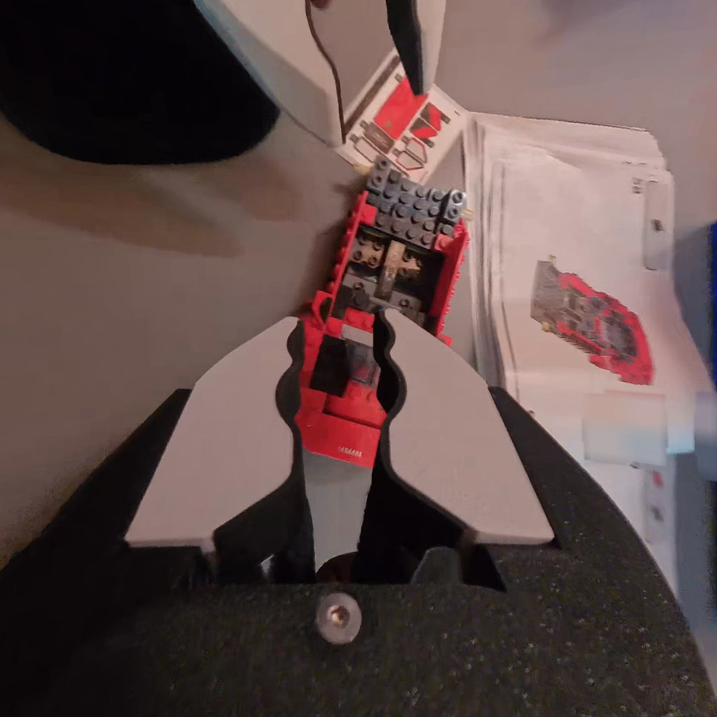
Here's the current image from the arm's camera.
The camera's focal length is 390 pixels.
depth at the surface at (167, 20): 15.9cm.
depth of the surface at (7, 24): 14.3cm.
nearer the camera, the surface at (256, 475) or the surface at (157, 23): The surface at (256, 475).
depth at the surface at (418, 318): 19.0cm.
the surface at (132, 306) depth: 16.7cm.
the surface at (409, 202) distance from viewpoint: 18.8cm.
